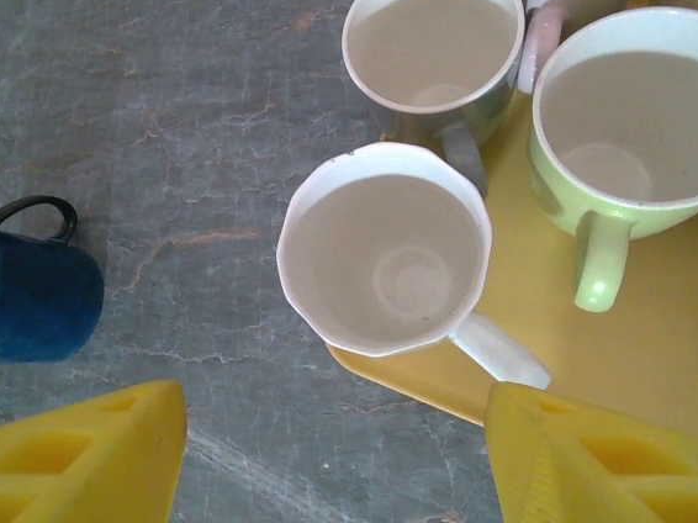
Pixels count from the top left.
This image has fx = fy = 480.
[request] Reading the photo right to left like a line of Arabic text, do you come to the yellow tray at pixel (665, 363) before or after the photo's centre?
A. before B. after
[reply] A.
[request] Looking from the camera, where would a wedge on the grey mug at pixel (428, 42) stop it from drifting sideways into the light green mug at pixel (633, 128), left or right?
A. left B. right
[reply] B.
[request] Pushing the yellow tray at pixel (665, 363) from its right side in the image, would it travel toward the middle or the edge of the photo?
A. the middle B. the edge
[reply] A.
